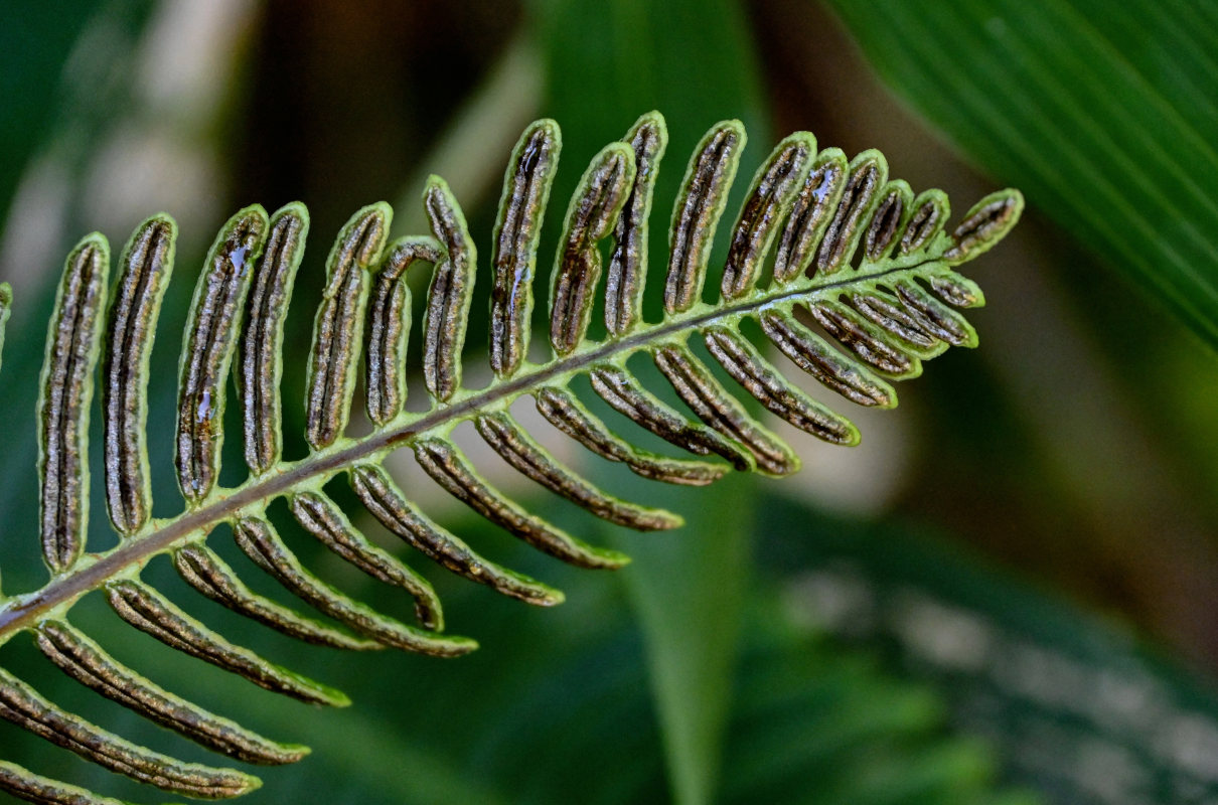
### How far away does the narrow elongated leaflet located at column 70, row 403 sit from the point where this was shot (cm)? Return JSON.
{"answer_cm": 11.0}

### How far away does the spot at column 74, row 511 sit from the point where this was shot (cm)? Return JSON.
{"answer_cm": 11.3}

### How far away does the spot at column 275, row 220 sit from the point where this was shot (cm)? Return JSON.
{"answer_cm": 11.1}

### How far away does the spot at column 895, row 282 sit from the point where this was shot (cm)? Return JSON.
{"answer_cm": 11.4}

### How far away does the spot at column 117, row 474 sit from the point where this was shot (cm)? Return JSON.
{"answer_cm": 11.3}

